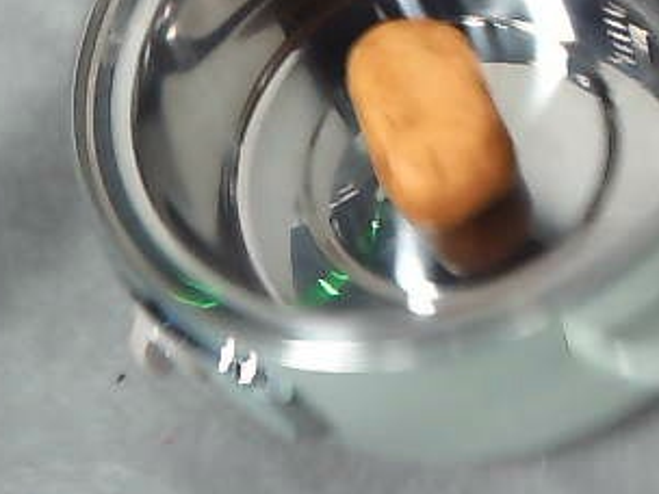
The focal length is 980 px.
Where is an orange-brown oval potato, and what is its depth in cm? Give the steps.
Pixel: (441, 152)
Endpoints: (367, 145), (488, 97)
Size in the image = sqrt((488 - 367)**2 + (145 - 97)**2) = 130 px
Real size ~ 4.7 cm
Distance = focal length * real size / size in the image = 980 * 4.7 / 130 = 35.4 cm
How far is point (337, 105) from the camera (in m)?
0.422
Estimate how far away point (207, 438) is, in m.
0.435
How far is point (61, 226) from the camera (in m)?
0.503
